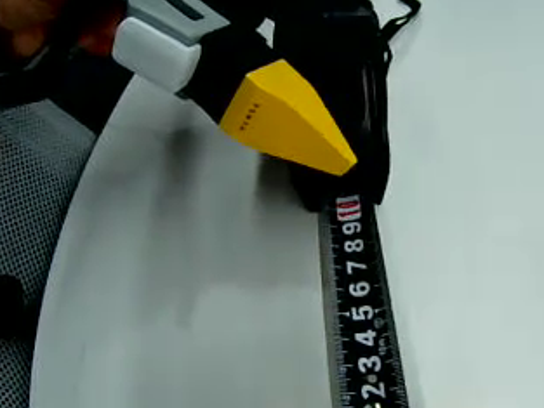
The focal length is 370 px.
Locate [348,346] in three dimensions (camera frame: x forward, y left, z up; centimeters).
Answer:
(11.5, -2.4, -4.8)

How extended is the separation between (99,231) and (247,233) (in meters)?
0.103

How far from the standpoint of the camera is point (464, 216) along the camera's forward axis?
150 mm

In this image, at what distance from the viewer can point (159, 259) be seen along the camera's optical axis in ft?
0.606

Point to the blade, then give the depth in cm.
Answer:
[364, 322], 11.8 cm

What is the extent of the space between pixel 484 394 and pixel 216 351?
10.9cm

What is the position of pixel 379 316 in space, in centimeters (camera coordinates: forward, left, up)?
(11.8, -3.6, -3.9)

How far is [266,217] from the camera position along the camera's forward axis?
180 mm

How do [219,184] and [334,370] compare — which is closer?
[334,370]

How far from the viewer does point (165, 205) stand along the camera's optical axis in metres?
0.207

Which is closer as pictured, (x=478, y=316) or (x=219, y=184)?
(x=478, y=316)

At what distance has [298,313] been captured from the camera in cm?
14.7

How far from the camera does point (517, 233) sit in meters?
0.137

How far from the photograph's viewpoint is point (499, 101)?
18.6 centimetres

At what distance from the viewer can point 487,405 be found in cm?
10.2

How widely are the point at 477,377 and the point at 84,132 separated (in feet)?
1.077

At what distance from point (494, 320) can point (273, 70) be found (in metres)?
0.129

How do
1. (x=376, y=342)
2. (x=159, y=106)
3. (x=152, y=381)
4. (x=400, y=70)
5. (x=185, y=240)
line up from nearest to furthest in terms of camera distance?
(x=376, y=342), (x=152, y=381), (x=185, y=240), (x=400, y=70), (x=159, y=106)
